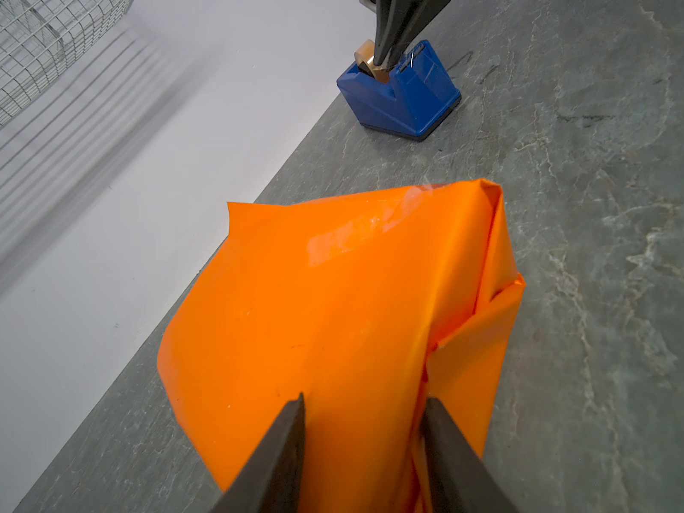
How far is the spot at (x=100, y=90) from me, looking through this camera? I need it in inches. 16.5
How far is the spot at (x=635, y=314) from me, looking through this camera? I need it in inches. 4.7
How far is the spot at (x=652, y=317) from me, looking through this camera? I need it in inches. 4.5
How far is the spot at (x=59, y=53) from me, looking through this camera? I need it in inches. 11.9
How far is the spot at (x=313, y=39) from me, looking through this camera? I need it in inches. 22.4
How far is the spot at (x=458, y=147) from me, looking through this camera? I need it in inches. 10.1
